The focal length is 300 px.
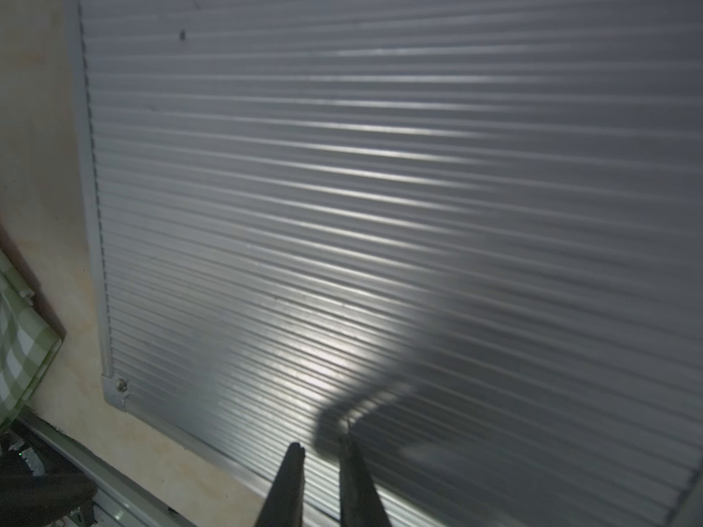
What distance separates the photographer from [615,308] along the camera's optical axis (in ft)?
0.206

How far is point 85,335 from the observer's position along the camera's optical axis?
0.537ft

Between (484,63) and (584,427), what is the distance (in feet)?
0.245

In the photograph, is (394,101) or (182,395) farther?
(182,395)

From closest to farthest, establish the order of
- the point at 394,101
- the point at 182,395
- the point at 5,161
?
the point at 394,101, the point at 182,395, the point at 5,161

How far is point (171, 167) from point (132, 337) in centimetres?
6.9

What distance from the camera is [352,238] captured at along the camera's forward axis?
2.83 inches

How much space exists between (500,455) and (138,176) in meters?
0.133

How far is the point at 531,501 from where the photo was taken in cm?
7.6

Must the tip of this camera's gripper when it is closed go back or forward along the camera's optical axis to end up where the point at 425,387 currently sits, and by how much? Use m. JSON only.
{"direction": "back", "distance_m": 0.019}

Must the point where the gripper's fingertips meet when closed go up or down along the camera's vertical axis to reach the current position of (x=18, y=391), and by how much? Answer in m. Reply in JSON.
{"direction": "down", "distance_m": 0.049}

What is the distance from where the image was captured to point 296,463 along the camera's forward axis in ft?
0.257

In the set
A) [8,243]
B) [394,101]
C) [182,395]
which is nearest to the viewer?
[394,101]

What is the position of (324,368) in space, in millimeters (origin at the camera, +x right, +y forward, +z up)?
(-8, 85, -29)

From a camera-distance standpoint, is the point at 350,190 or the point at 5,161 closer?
the point at 350,190

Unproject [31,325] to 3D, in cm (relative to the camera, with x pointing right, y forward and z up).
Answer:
(-21.9, 18.1, -3.9)

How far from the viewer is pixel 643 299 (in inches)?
2.40

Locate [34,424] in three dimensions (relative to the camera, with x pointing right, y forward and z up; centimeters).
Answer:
(-31.8, 26.3, -15.0)

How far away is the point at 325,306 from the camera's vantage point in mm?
79

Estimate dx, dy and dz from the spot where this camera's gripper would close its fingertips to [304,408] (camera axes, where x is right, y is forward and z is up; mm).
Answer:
(-7, -3, 11)

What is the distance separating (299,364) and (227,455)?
0.055 metres

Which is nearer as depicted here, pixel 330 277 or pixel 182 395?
pixel 330 277

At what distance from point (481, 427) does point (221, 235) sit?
8.3cm

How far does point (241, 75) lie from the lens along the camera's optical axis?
0.254 ft

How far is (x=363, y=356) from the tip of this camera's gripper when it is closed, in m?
0.035

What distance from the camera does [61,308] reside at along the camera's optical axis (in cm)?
16.5

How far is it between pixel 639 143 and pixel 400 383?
63mm
